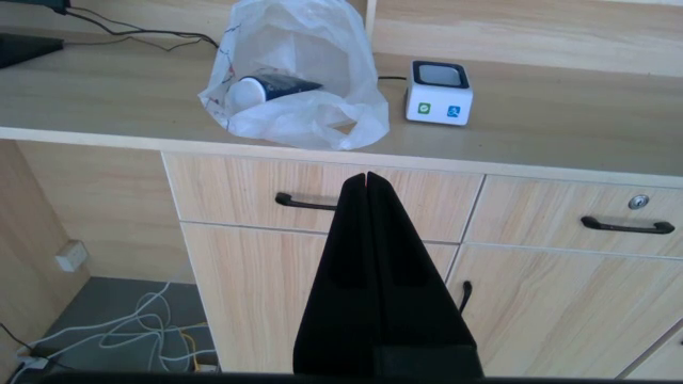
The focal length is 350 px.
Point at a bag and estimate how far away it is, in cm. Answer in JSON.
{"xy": [295, 37], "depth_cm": 65.0}
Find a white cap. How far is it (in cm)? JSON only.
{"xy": [245, 96], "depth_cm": 51.0}
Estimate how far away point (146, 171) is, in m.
1.086
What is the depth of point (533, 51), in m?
0.830
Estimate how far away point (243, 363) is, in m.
0.808
